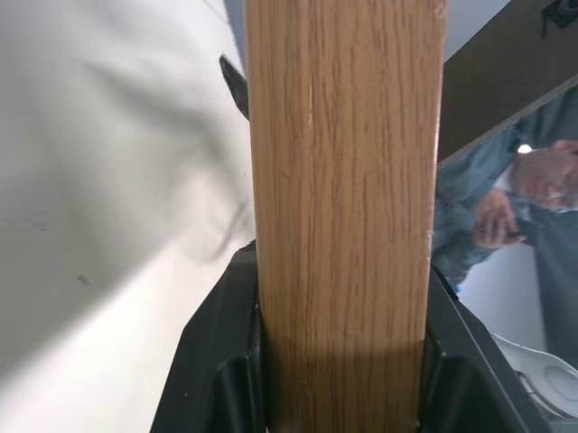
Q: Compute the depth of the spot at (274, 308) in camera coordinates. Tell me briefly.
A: The estimated depth of the spot at (274, 308) from the camera is 2.4 in.
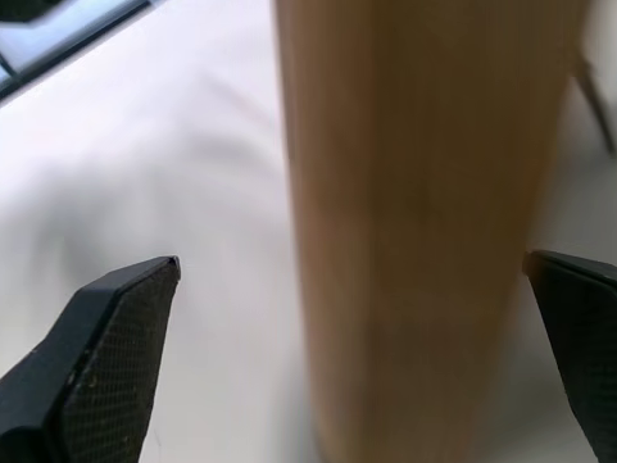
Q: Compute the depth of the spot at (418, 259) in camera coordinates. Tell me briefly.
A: The estimated depth of the spot at (418, 259) from the camera is 2.9 in.
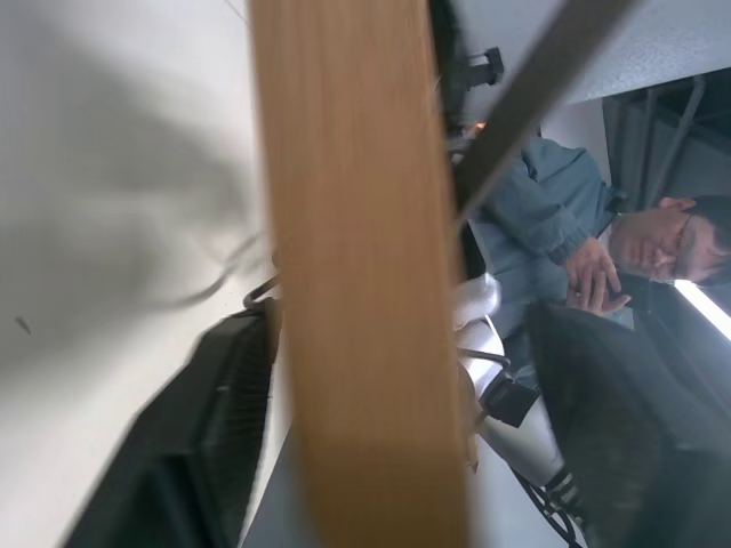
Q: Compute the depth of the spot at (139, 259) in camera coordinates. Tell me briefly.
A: The estimated depth of the spot at (139, 259) from the camera is 9.0 in.
